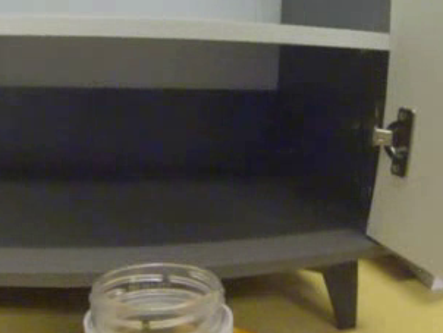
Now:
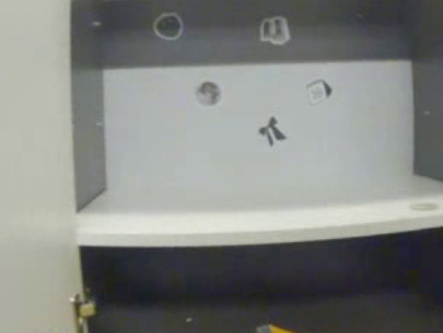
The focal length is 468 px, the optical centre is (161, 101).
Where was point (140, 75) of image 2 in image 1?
out of view
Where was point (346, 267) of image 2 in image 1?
[198, 145]
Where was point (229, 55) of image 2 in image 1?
out of view
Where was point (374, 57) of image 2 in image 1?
out of view
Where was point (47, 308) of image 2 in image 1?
out of view
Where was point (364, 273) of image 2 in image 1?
[220, 154]
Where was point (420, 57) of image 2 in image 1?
out of view
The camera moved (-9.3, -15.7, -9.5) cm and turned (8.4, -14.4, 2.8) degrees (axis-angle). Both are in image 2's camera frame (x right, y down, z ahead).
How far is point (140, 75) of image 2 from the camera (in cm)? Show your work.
Same point in image 1: out of view, so can't triangulate
Estimated depth ≈ 73.7 cm
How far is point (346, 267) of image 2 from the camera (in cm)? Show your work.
Same point in image 1: (198, 145)
Lens distortion: too large to triangulate
Estimated depth ≈ 67.8 cm
